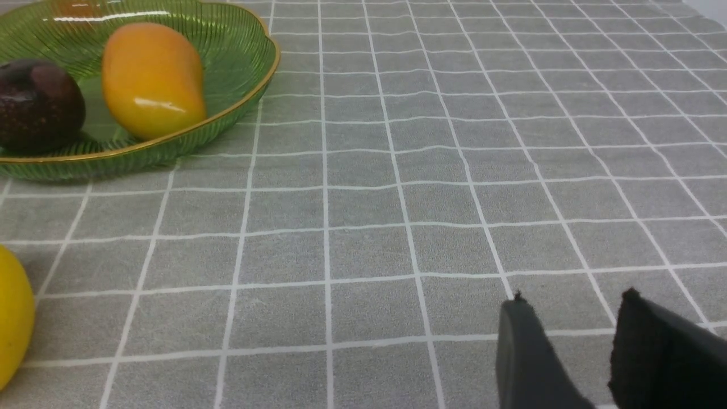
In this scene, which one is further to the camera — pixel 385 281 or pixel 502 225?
pixel 502 225

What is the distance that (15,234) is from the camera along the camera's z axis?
0.305m

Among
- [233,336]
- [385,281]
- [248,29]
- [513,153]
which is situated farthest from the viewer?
[248,29]

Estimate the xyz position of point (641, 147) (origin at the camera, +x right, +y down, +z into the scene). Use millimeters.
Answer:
(204, -51, 395)

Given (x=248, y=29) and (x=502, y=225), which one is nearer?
(x=502, y=225)

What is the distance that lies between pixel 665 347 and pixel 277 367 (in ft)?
0.618

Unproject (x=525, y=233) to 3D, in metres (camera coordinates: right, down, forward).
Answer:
(0.094, 0.012, 0.321)

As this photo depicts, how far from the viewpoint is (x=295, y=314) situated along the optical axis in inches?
10.66

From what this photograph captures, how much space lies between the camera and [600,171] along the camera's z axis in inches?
14.60

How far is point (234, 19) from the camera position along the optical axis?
1.486ft

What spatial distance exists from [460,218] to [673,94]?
0.270 meters

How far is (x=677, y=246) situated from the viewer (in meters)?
0.316

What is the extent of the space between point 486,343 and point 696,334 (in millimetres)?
176

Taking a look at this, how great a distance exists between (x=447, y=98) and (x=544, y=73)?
108mm

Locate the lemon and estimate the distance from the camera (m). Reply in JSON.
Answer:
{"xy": [11, 318], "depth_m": 0.216}

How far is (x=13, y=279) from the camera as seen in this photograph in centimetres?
22.5

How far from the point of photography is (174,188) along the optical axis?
341 millimetres

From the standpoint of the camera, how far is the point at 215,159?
1.200 ft
